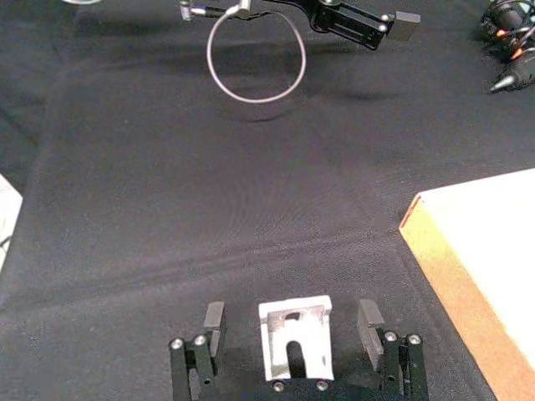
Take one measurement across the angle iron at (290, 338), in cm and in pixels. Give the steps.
Actual span ≈ 3.6 cm
Edges: (262, 339), (330, 337)
Span in the image = √((330 - 262)² + (339 - 337)²) = 68 px
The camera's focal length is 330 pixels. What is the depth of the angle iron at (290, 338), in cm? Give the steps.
Distance from the camera = focal length × actual span / span in the image = 330 × 3.6 / 68 = 17.5 cm
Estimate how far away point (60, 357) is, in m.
0.181
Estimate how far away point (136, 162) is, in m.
0.272
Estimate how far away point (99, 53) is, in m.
0.375
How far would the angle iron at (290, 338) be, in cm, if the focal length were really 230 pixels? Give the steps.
Distance from the camera = focal length × actual span / span in the image = 230 × 3.6 / 68 = 12.2 cm
